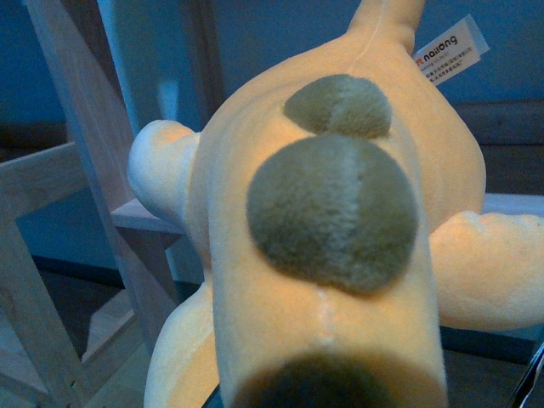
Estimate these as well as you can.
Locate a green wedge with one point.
not found
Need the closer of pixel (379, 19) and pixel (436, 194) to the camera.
pixel (436, 194)
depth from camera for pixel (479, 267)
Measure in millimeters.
106 mm
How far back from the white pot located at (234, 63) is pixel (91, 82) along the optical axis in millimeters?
no white pot in view
